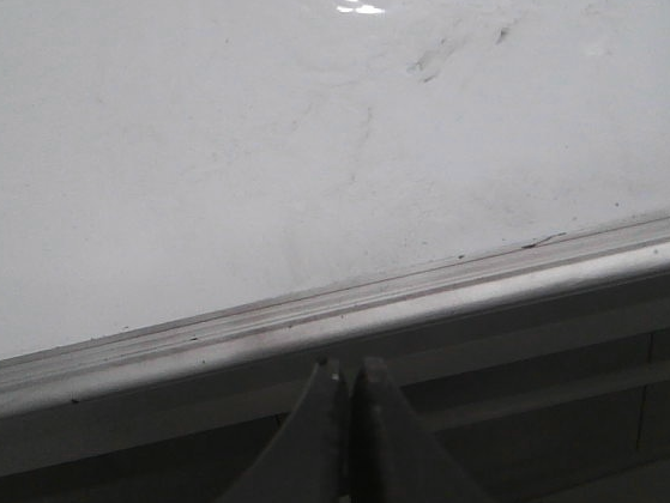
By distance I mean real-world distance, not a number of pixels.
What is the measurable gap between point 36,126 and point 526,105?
0.542ft

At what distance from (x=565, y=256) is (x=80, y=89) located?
0.17 meters

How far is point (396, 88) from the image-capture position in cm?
19.9

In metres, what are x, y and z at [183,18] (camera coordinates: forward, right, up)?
(0.202, -0.052, 0.080)

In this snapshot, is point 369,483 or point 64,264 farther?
point 64,264

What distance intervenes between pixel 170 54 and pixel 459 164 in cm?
10.5

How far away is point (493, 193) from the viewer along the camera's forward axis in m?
0.20

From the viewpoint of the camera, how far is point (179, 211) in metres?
0.20

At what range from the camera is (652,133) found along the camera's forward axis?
7.66 inches

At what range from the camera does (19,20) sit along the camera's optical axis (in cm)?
20.4

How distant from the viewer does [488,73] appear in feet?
0.65

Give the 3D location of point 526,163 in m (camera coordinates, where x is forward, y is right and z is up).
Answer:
(0.196, 0.064, 0.029)

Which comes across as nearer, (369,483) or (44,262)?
(369,483)

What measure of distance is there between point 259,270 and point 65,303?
6.5 centimetres

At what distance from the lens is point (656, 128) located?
0.19 metres

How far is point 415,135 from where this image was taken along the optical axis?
0.20 m

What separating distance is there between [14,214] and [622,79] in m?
0.21

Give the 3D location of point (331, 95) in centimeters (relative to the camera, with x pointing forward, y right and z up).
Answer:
(19.9, -0.1, 5.3)

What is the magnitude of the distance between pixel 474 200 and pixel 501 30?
5.9 centimetres

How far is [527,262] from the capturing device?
190mm
